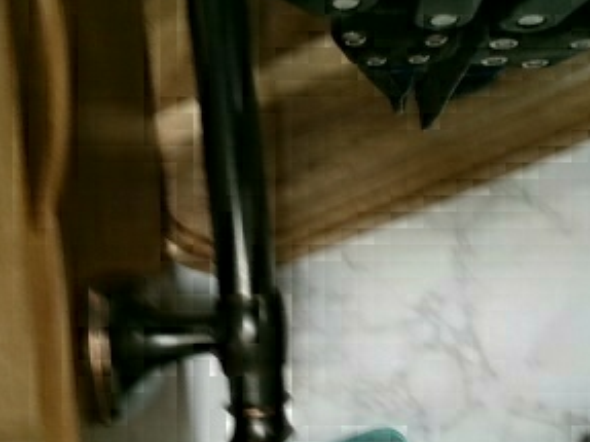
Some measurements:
Estimate the distance between the camera and the handle at <235, 188>. (Unit: centimetres) 22.7 centimetres
So how far away from us is the spot at pixel <247, 17> in this picture, in centimetres? 23.6 centimetres
Looking at this photo, is the spot at pixel <146, 373> or the spot at pixel <424, 175> farther from where the picture was taken? the spot at pixel <424, 175>
Guess how far the spot at pixel <342, 426> is from the lens. (Unit: centimetres) 30.3 centimetres
Compute the depth of the spot at pixel <138, 130> in camera coordinates. (Unit: centimetres) 28.0 centimetres
